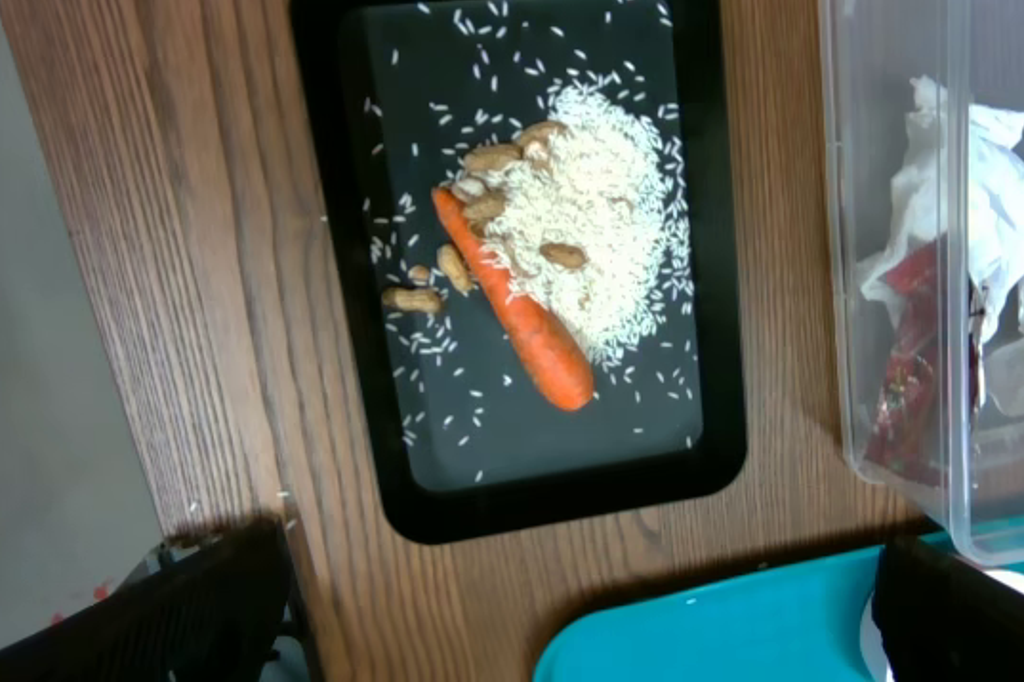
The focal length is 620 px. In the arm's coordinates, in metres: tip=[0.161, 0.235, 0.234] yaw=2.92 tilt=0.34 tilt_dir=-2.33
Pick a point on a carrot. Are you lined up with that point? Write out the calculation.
Carrot: at (553, 361)
Where the gripper would land: (499, 331)
Error right in the image ≈ 0.025 m
Error up in the image ≈ -0.013 m
Image right, in the arm's axes = (cos(yaw), sin(yaw)) = (cos(2.92), sin(2.92)) = (-0.976, 0.220)
Image up, in the arm's axes = (-sin(yaw), cos(yaw)) = (-0.220, -0.976)
Move = error right × image right + error up × image up = 0.025 × (-0.976, 0.220) + (-0.013) × (-0.220, -0.976) = (-0.022, 0.018) m
New position = tip + move = (0.161, 0.235) + (-0.022, 0.018) = (0.139, 0.253) m
Length of the move = √((-0.022)² + 0.018²) = 0.028 m
Lined up (within 0.02 m)? 0.028 ≥ 0.02, so no
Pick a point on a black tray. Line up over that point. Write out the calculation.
Black tray: at (550, 465)
Where the gripper would land: (499, 331)
Error right in the image ≈ 0.028 m
Error up in the image ≈ -0.077 m
Image right, in the arm's axes = (cos(yaw), sin(yaw)) = (cos(2.92), sin(2.92)) = (-0.976, 0.220)
Image up, in the arm's axes = (-sin(yaw), cos(yaw)) = (-0.220, -0.976)
Move = error right × image right + error up × image up = 0.028 × (-0.976, 0.220) + (-0.077) × (-0.220, -0.976) = (-0.010, 0.081) m
New position = tip + move = (0.161, 0.235) + (-0.010, 0.081) = (0.151, 0.316) m
Length of the move = √((-0.010)² + 0.081²) = 0.082 m
Lined up already (within 0.02 m)? 0.082 ≥ 0.02, so no
